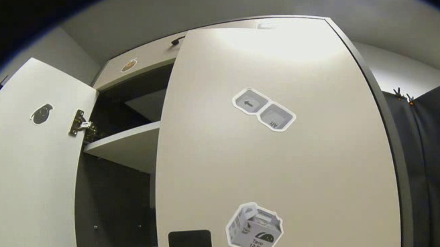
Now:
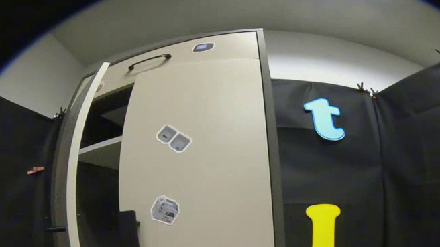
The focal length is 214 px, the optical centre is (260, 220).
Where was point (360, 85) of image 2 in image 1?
[397, 90]
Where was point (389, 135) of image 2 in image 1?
[431, 143]
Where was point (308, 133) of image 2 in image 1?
hidden
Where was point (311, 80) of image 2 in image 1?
hidden
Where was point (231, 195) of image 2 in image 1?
[356, 207]
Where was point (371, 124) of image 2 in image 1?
[412, 131]
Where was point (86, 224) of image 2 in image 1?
[106, 240]
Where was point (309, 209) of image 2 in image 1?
hidden
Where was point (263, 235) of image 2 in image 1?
out of view
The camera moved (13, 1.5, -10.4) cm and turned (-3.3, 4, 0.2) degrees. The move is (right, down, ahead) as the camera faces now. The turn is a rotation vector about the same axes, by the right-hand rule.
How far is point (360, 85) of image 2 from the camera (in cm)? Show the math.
Match in image 1: (397, 90)
Lens distortion: too large to triangulate
Depth by eye ~ 94.8 cm
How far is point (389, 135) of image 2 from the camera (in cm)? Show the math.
Match in image 1: (431, 143)
Lens distortion: too large to triangulate
Depth by eye ~ 88.5 cm
